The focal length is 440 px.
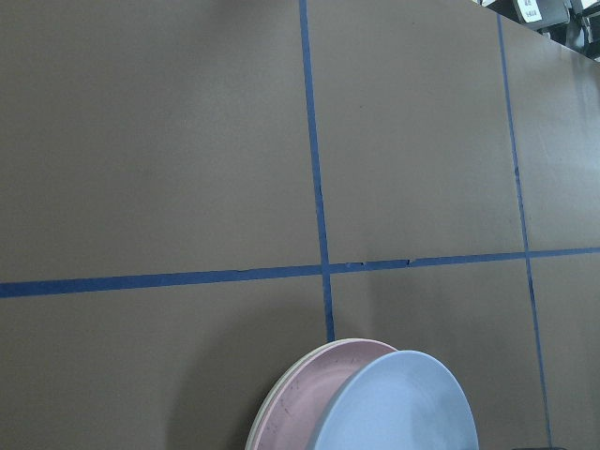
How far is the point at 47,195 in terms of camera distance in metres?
0.318

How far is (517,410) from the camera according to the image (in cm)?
60.9

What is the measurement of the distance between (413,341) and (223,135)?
1.044 ft

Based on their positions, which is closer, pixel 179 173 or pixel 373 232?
pixel 179 173

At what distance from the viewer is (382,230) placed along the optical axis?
50.7cm

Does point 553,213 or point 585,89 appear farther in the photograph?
point 585,89

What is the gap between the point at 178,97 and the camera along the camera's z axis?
1.265 feet

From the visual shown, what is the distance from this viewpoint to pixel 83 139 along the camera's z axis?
0.337 metres

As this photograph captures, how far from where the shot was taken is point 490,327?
59.9 cm

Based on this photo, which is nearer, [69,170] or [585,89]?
[69,170]

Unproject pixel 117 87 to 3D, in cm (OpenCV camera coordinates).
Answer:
(-15.0, -11.5, 35.7)

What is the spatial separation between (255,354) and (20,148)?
25.0cm

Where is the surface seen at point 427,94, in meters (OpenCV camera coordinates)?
(0.170, -0.179, 0.586)

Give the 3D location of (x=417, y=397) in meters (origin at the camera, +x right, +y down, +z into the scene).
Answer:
(0.115, 0.168, 0.429)

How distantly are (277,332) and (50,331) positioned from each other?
0.616 ft

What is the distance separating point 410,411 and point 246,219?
0.244 meters

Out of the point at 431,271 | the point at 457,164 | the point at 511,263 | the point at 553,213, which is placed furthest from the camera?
the point at 553,213

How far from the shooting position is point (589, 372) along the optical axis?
29.19 inches

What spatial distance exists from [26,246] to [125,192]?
0.079m

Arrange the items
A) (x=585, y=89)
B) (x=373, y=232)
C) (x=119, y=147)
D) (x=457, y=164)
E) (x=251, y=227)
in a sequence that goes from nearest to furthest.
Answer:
(x=119, y=147)
(x=251, y=227)
(x=373, y=232)
(x=457, y=164)
(x=585, y=89)

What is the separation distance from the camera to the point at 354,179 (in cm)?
49.2

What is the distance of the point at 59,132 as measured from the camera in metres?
0.328

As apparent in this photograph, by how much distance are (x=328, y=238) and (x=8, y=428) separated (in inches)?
12.13
